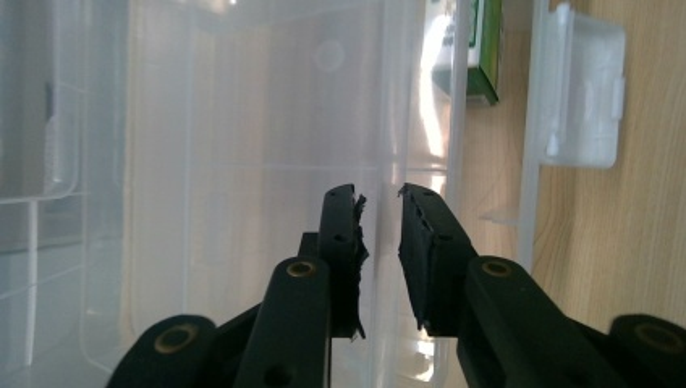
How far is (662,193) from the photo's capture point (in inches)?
8.02

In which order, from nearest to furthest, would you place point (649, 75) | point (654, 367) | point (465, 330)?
point (654, 367) → point (465, 330) → point (649, 75)

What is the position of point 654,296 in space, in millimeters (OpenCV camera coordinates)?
(184, 61, 207)

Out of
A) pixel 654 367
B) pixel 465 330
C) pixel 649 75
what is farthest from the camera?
pixel 649 75

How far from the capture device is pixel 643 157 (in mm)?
208

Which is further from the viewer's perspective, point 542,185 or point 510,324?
point 542,185

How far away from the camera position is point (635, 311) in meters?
0.211

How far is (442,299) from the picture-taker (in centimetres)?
8.0

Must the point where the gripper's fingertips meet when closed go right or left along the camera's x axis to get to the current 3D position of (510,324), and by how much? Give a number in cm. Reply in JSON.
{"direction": "right", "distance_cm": 1.7}

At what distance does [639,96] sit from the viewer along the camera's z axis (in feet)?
0.681

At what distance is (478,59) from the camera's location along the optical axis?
0.162 metres

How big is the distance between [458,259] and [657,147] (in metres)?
0.207

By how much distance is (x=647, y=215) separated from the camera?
0.207 meters

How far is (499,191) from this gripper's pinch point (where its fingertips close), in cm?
16.5

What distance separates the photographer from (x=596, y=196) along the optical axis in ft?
0.719

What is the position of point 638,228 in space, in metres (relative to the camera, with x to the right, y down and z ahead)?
(0.177, 0.021, 0.209)

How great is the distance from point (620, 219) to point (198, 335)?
249mm

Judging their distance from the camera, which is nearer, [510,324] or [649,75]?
[510,324]

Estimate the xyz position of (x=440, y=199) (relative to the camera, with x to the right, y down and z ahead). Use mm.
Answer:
(27, 2, 99)

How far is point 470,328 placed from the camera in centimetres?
7.3

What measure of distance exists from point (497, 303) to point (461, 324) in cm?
1.9

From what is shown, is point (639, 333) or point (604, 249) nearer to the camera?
point (639, 333)

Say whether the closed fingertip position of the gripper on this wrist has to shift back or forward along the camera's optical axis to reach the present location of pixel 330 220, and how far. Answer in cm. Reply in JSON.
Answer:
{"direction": "back", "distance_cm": 2.3}

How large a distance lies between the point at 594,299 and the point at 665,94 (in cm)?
12.9

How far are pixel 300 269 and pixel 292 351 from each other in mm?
23

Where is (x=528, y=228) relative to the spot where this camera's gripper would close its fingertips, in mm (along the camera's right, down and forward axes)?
(115, 16, 122)

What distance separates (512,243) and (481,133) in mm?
80
